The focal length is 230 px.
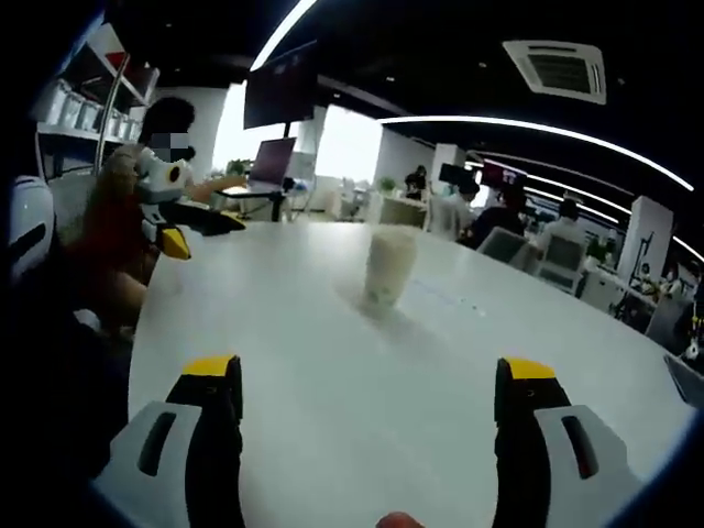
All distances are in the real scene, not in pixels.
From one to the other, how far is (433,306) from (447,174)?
13.885 ft

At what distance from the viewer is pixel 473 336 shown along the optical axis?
36.7 centimetres

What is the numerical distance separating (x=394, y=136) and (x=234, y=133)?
4249 millimetres

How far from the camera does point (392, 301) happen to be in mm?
381

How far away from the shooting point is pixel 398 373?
26.6 cm

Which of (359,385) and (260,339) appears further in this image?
(260,339)

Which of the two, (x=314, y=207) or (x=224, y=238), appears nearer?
(x=224, y=238)

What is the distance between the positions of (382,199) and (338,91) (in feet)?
8.641

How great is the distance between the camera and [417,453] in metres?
0.156

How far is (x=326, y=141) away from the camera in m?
4.997

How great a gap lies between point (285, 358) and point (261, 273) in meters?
0.243

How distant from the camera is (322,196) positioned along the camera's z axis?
17.717 feet

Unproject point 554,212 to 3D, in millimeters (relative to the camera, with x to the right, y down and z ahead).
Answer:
(5059, -1159, 4649)

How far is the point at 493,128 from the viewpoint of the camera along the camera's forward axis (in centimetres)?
405.8

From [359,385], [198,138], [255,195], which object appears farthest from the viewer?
[198,138]

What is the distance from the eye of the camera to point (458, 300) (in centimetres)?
49.6

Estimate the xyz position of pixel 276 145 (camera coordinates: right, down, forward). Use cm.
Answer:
(-42.2, -52.4, 96.2)
